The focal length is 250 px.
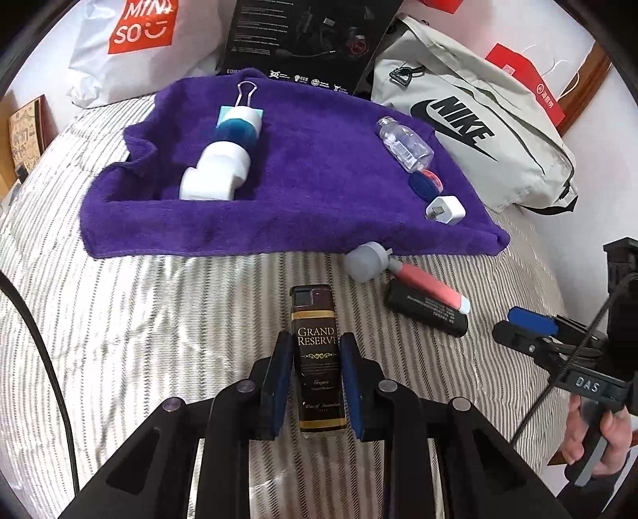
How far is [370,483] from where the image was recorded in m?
0.104

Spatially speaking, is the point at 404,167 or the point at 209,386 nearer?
the point at 209,386

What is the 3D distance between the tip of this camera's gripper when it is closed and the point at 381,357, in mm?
46

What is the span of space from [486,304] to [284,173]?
22.6 centimetres

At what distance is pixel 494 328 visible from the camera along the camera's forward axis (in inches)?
5.86

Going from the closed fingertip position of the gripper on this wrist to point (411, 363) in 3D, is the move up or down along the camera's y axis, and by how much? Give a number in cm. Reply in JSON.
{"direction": "down", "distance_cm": 2.3}

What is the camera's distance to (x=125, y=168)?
105 millimetres

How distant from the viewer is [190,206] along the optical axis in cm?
11.0

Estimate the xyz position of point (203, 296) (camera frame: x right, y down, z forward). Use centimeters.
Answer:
(-6.4, 1.1, 12.9)

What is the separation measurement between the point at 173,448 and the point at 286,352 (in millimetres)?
62

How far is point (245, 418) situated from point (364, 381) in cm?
4.4

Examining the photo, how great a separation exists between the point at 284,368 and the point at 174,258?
0.098m

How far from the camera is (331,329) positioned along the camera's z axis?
0.385 ft

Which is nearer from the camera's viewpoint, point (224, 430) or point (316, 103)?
point (224, 430)

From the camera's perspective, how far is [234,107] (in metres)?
0.157

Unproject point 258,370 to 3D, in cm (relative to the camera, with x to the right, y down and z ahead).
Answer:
(-2.3, 3.7, 9.0)

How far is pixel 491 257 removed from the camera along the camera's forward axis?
236mm

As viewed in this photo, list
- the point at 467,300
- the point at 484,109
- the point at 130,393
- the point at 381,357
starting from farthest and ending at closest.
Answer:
the point at 484,109
the point at 467,300
the point at 381,357
the point at 130,393

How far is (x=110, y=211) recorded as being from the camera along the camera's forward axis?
0.307 feet

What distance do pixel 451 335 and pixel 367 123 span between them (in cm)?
26.0

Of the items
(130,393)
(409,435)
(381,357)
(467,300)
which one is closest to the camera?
(409,435)

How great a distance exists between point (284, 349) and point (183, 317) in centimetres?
6.3

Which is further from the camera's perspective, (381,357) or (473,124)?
(473,124)

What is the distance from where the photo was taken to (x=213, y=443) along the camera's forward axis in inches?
2.01

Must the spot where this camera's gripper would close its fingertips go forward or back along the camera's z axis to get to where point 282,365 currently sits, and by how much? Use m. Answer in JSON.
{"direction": "back", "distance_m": 0.039}

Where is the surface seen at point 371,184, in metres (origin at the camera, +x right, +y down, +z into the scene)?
(0.052, -0.085, 0.211)

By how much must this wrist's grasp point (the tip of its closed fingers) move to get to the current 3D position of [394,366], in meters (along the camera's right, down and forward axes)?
(0.051, 0.022, 0.014)
